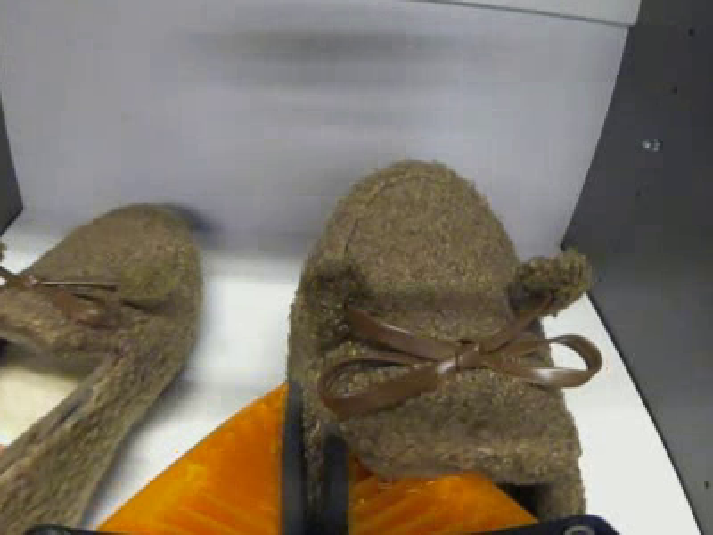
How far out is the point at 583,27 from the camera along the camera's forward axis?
252 mm

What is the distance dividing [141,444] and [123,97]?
19.3 centimetres

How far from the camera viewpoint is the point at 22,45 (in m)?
0.244

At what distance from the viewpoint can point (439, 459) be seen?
0.372 ft

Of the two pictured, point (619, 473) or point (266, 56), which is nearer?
point (619, 473)

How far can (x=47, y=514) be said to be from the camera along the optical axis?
134 mm

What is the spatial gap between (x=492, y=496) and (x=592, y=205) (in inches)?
9.74

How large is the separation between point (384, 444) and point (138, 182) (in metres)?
0.247

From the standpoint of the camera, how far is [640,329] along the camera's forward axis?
26.0 cm

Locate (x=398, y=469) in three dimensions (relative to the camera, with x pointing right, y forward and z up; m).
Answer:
(0.009, 0.112, -0.048)

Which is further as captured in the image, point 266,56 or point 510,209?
point 510,209

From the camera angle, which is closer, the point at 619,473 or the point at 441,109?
the point at 619,473

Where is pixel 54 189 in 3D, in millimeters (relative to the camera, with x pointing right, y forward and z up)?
(-177, 308, 46)

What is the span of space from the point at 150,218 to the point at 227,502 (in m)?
0.186

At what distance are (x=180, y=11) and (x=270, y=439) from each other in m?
0.222

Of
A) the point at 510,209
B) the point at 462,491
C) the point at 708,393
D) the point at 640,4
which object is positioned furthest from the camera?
the point at 510,209

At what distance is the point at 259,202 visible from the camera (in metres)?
0.316

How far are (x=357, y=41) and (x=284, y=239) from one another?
13.6 centimetres

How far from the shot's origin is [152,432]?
216 mm

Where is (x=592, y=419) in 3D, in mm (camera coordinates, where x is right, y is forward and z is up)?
(106, 243, -83)

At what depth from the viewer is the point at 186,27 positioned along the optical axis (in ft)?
0.804

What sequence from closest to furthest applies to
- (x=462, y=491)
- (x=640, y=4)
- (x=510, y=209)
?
1. (x=462, y=491)
2. (x=640, y=4)
3. (x=510, y=209)

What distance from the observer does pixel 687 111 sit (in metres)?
0.216
